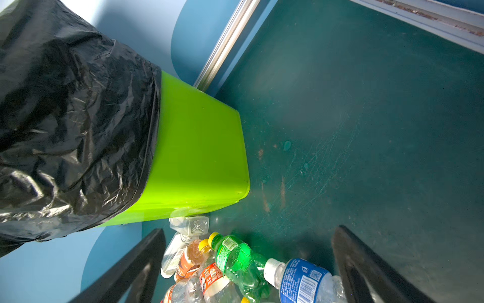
Q1. Which direction on screen, down or up, brings the bin at <199, 174> to the green bottle?
A1. down

Q2. To avoid a collision with the bin at <199, 174>, should the gripper sidestep left or right?
A2. right

